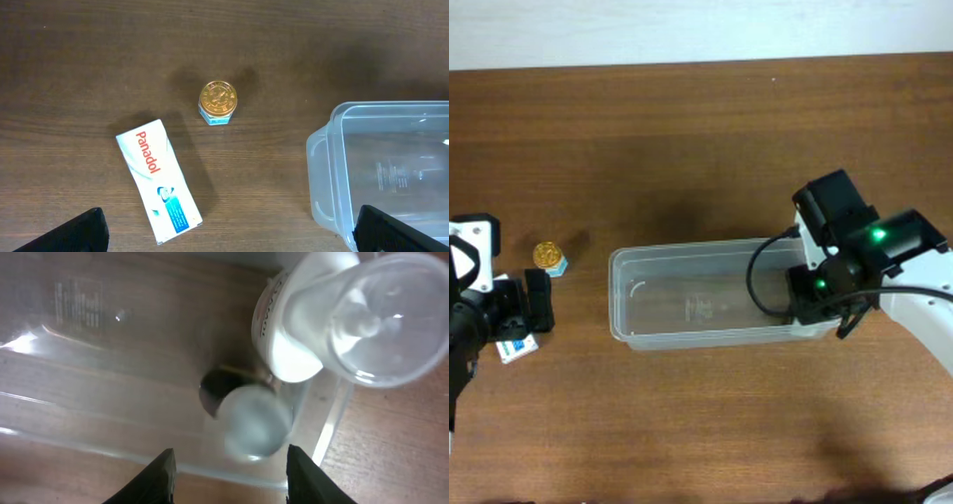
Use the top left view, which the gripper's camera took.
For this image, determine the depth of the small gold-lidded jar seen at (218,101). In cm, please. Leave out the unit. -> 27
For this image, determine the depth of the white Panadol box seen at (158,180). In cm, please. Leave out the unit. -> 27
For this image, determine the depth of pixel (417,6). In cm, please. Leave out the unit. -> 38
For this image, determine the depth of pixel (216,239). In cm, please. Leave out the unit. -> 29
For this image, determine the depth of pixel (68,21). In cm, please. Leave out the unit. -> 34
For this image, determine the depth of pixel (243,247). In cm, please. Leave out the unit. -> 29
